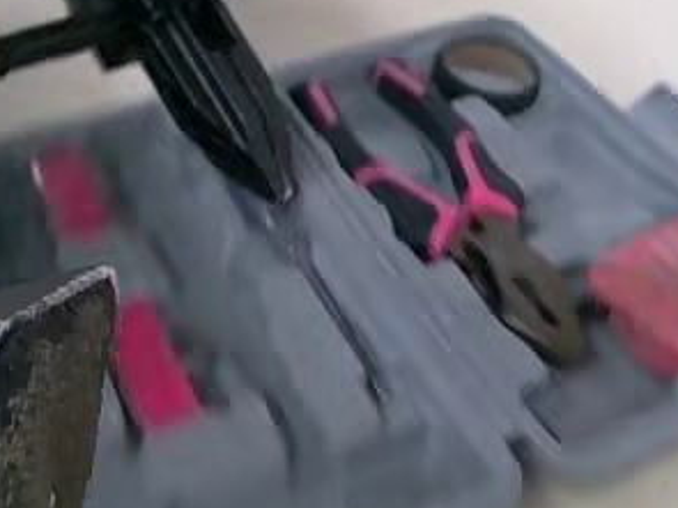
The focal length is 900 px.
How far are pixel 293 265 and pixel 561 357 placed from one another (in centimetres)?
8.7

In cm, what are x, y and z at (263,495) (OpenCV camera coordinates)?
(-2.0, 6.3, 23.6)

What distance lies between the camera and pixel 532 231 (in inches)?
11.85

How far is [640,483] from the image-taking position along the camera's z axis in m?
0.252

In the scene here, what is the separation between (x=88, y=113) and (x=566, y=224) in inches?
7.40

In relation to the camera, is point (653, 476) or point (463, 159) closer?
point (653, 476)

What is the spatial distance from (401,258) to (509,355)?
0.151ft

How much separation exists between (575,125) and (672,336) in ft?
0.361

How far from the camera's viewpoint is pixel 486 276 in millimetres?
283

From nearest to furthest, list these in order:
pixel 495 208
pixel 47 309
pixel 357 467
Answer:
pixel 47 309 → pixel 357 467 → pixel 495 208

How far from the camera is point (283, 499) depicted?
0.774 feet

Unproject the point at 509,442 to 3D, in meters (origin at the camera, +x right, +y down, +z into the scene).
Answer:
(0.046, 0.051, 0.245)

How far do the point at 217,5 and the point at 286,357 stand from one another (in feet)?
0.389

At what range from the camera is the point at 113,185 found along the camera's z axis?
30.6cm

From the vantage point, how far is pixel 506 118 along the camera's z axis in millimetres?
345

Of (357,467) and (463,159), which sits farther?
(463,159)

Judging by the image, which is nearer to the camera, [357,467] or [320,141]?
[357,467]

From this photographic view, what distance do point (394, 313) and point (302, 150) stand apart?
0.075m

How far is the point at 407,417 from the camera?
0.821 feet

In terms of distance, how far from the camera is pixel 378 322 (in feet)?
0.882

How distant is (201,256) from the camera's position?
289 millimetres

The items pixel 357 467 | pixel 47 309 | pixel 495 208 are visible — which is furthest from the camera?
pixel 495 208

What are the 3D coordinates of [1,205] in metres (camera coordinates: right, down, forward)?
(-0.114, -0.016, 0.302)
